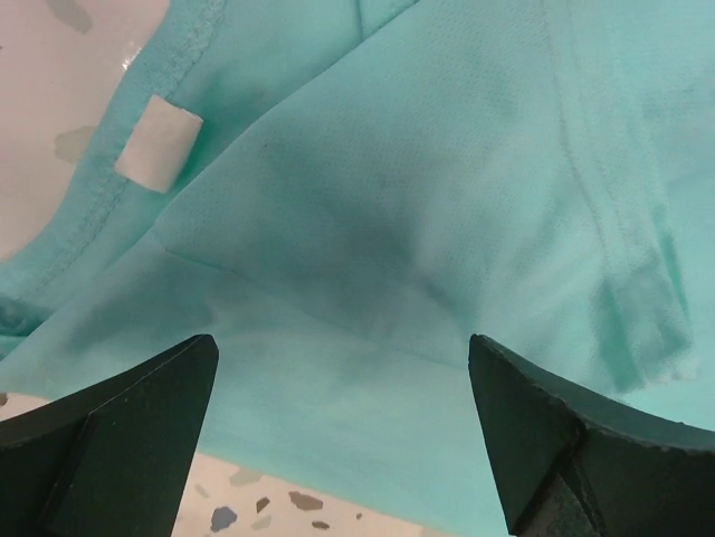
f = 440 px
Input: does the spot at (251, 67) exceed 7.8 inches in distance from the camera
Output: nope
Input: does the spot at (193, 128) exceed 8.5 inches in distance from the camera
Output: nope
Input: does the spot at (64, 457) exceed 1.4 inches in distance from the camera
Output: yep
